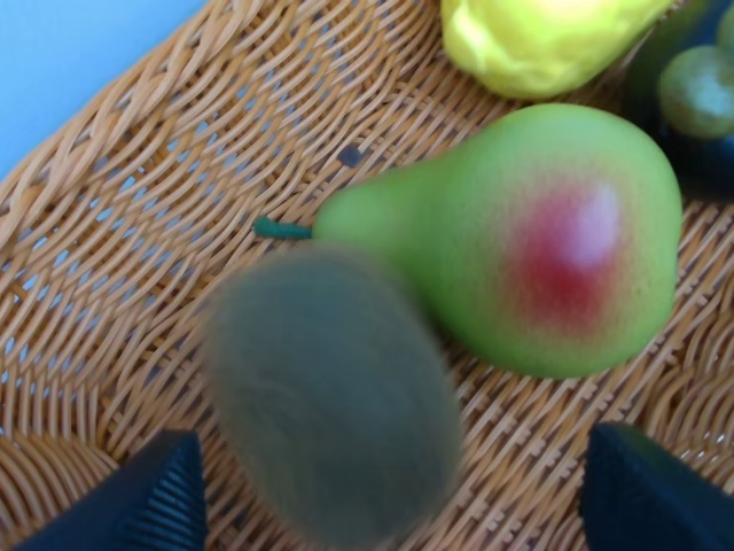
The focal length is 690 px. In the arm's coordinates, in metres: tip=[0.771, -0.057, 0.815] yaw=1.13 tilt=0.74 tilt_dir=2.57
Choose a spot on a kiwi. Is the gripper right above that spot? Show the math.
Kiwi: at (333, 408)
Where the gripper would land: (369, 463)
Offset right in the picture ≈ -0.009 m
Offset up in the picture ≈ 0.011 m
Picture right, in the arm's axes = (cos(yaw), sin(yaw)) = (cos(1.13), sin(1.13)) = (0.427, 0.904)
Picture up, in the arm's axes = (-sin(yaw), cos(yaw)) = (-0.904, 0.427)
Move = offset right * picture right + offset up * picture up = -0.009 * (0.427, 0.904) + 0.011 * (-0.904, 0.427) = (-0.014, -0.003) m
Target = tip + move = (0.771, -0.057) + (-0.014, -0.003) = (0.757, -0.060) m
Distance to move = sqrt((-0.014)^2 + (-0.003)^2) = 0.014 m
Lined up (within 0.02 m)? 0.014 < 0.02, so yes
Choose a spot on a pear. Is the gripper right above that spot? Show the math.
Pear: at (539, 241)
Where the gripper would land: (369, 463)
Offset right in the picture ≈ 0.038 m
Offset up in the picture ≈ 0.049 m
Picture right, in the arm's axes = (cos(yaw), sin(yaw)) = (cos(1.13), sin(1.13)) = (0.427, 0.904)
Picture up, in the arm's axes = (-sin(yaw), cos(yaw)) = (-0.904, 0.427)
Move = offset right * picture right + offset up * picture up = 0.038 * (0.427, 0.904) + 0.049 * (-0.904, 0.427) = (-0.028, 0.055) m
Target = tip + move = (0.771, -0.057) + (-0.028, 0.055) = (0.743, -0.002) m
Distance to move = sqrt((-0.028)^2 + 0.055^2) = 0.062 m
Lined up (within 0.02 m)? 0.062 >= 0.02, so no
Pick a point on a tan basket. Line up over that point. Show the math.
Tan basket: at (138, 230)
Where the gripper would land: (369, 463)
Offset right in the picture ≈ -0.062 m
Offset up in the picture ≈ 0.066 m
Picture right, in the arm's axes = (cos(yaw), sin(yaw)) = (cos(1.13), sin(1.13)) = (0.427, 0.904)
Picture up, in the arm's axes = (-sin(yaw), cos(yaw)) = (-0.904, 0.427)
Move = offset right * picture right + offset up * picture up = -0.062 * (0.427, 0.904) + 0.066 * (-0.904, 0.427) = (-0.086, -0.028) m
Target = tip + move = (0.771, -0.057) + (-0.086, -0.028) = (0.685, -0.085) m
Distance to move = sqrt((-0.086)^2 + (-0.028)^2) = 0.090 m
Lined up already (within 0.02 m)? 0.090 >= 0.02, so no
